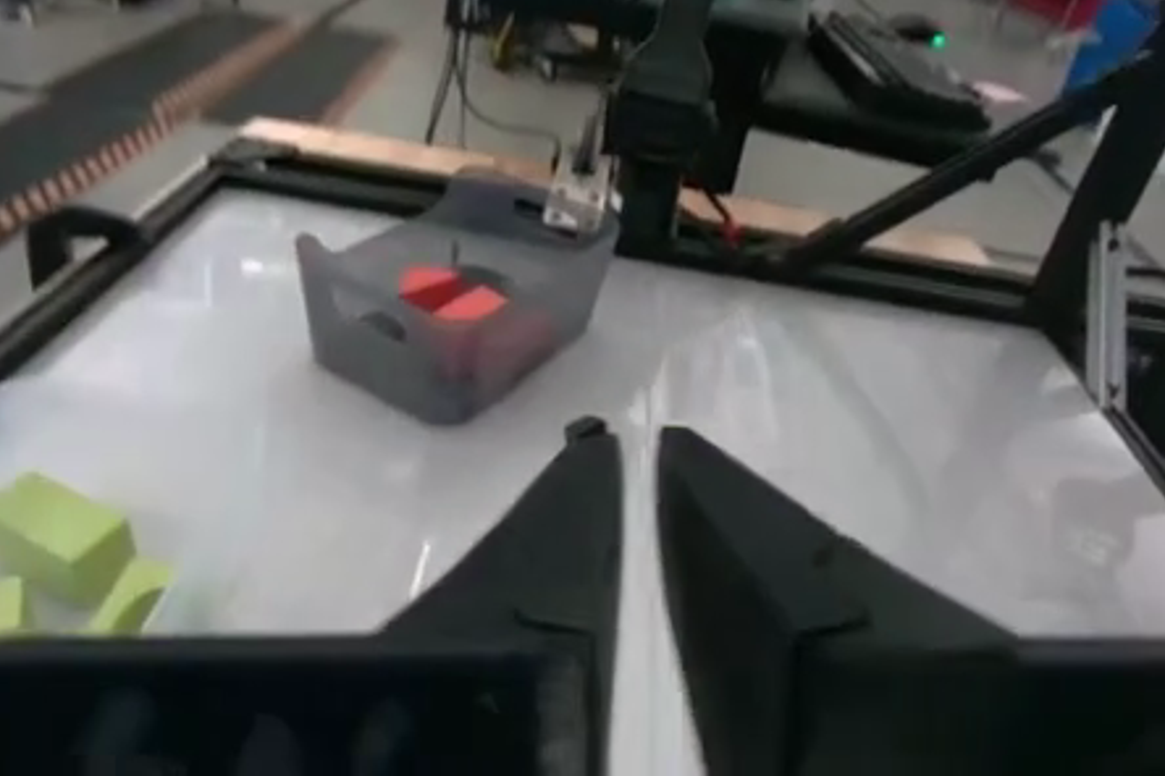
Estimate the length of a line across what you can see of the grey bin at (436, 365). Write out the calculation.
Physical span ~ 21.9 cm
Edge pixels: (315, 356), (619, 232)
Span in pixels = sqrt((619 - 315)**2 + (356 - 232)**2) = 328 px
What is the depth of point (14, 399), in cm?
47.0
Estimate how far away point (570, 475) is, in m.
0.088
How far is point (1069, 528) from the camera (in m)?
0.505
